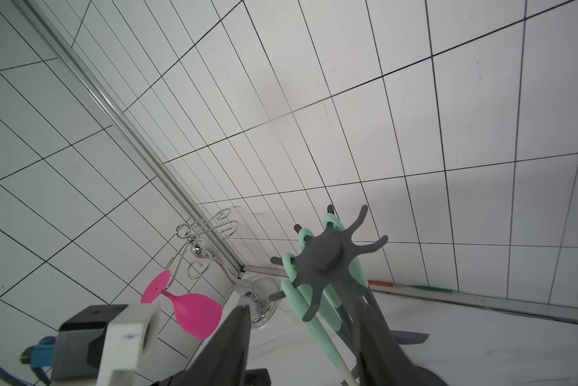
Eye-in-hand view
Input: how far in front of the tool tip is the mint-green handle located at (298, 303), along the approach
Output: 4.8 centimeters
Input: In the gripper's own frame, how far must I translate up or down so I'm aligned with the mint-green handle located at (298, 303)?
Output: 5.4 centimeters down
